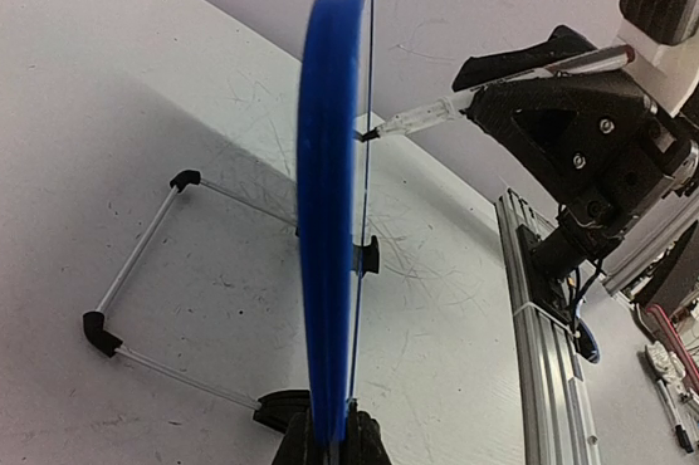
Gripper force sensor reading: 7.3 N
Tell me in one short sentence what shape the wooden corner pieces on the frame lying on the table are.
The frame's corner pieces look like black plastic rather than wood, and they are bent in an elbow shape.
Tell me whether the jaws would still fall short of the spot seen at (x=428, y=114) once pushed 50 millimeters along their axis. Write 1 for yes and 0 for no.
1
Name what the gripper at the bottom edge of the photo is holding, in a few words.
A thin blue object
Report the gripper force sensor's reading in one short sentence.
The gripper force sensor reads 7.3 N.
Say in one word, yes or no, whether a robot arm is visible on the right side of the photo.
Yes
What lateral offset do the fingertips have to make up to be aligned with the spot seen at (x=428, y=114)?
My estimate is 34 millimeters right.
